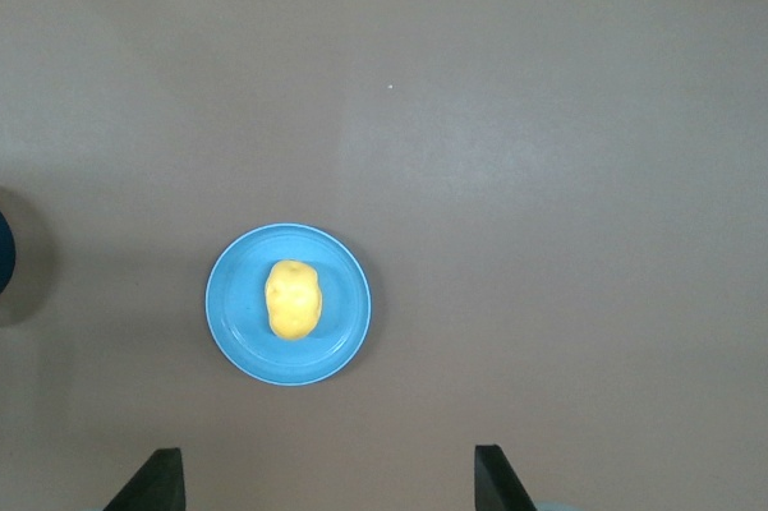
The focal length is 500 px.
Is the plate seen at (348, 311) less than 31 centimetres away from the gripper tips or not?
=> no
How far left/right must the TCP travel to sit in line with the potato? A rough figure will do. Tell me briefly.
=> Probably 6 centimetres to the left.
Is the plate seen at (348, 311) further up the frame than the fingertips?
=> Yes.
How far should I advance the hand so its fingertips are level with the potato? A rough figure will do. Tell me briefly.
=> About 39 centimetres along the axis.
